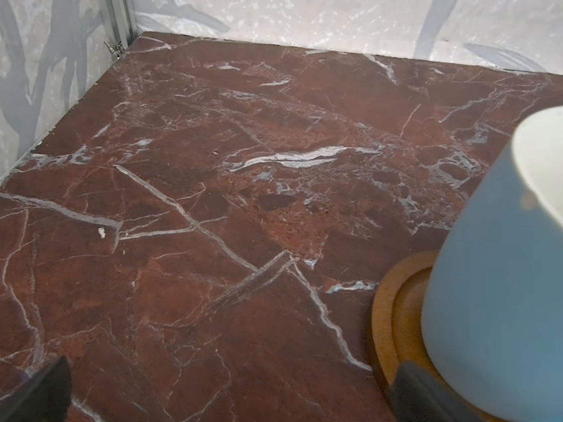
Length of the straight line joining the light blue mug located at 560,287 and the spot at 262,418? About 4.9 inches
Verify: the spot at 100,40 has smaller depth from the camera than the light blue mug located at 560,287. No
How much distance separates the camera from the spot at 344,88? About 13.6 inches
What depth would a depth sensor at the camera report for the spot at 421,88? About 14.1 inches
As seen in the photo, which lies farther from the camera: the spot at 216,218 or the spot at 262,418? The spot at 216,218
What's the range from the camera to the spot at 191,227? About 8.8 inches
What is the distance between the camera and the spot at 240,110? About 12.2 inches
